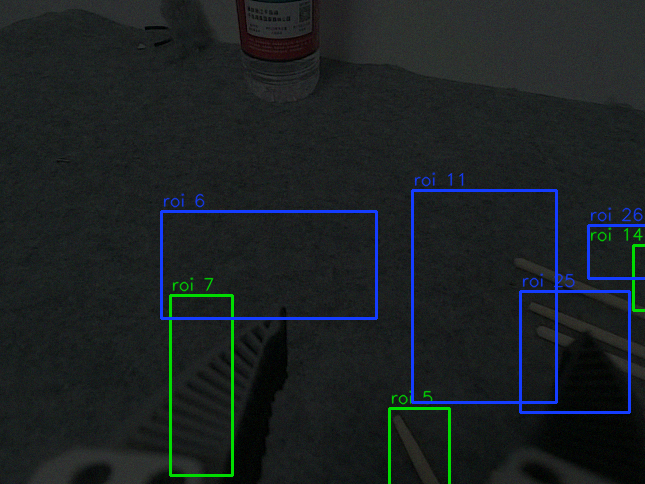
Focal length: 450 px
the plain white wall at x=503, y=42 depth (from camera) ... 0.362m
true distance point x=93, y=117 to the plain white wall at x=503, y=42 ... 0.323m
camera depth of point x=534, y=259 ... 0.257m
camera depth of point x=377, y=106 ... 0.362m
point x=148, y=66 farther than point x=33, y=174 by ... 0.100m
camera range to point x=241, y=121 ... 0.346m
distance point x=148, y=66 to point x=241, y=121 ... 0.123m
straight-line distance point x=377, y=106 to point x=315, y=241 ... 0.154m
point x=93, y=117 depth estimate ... 0.348m
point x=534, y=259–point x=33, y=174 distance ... 0.317m
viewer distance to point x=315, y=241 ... 0.263m
